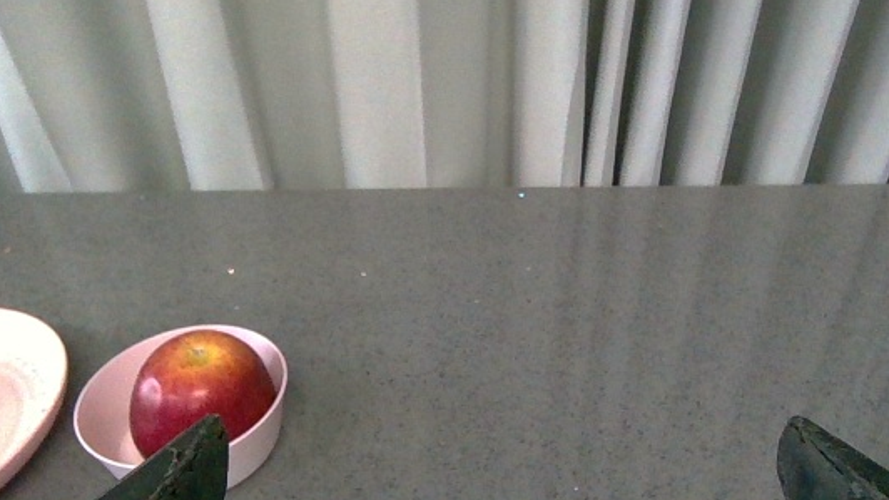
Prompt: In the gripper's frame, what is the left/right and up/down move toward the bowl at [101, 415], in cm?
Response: To center the bowl at [101, 415] on the tool axis, the gripper moves 22 cm left and 19 cm down.

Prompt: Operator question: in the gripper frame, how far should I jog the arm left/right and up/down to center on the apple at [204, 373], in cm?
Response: To center the apple at [204, 373] on the tool axis, the gripper moves 14 cm left and 15 cm down.

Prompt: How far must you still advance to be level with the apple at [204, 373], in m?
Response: The approach depth from the fingertips to the apple at [204, 373] is about 0.21 m.

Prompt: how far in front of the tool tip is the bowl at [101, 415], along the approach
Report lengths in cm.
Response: For the fingertips to be even with the bowl at [101, 415], the arm must advance 23 cm.

